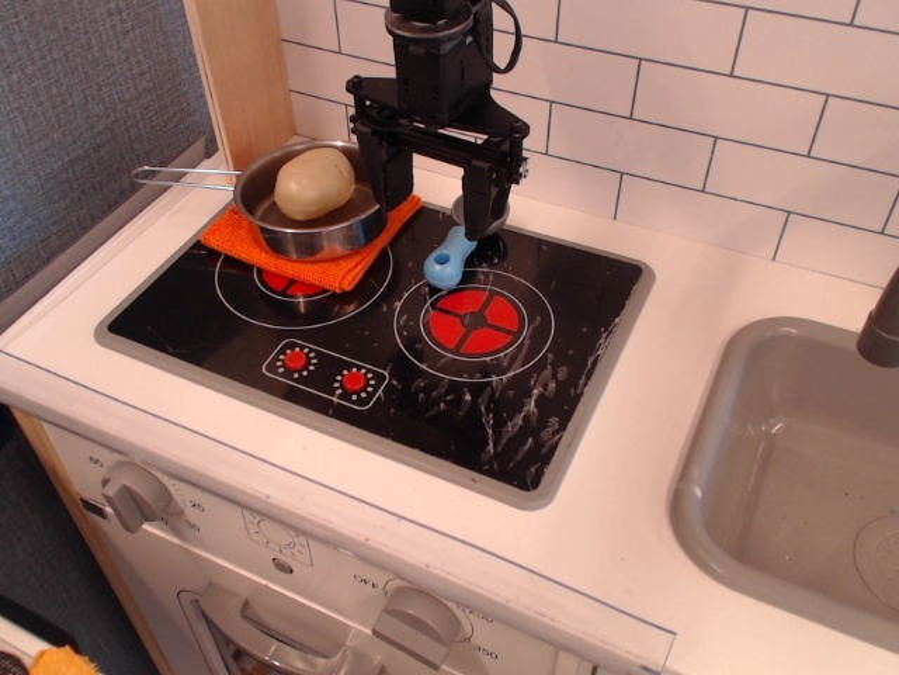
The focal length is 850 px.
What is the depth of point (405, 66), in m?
0.401
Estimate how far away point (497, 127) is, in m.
0.402
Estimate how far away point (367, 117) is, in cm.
44.2
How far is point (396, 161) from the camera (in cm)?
46.0
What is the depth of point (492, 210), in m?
0.449
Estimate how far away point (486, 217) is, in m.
0.431
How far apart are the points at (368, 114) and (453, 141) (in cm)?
4.8
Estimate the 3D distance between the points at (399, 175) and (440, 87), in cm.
7.9
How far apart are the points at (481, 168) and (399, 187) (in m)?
0.076
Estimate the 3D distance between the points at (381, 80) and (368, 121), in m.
0.022
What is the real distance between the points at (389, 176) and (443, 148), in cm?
4.4
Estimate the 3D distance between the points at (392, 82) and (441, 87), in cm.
5.0
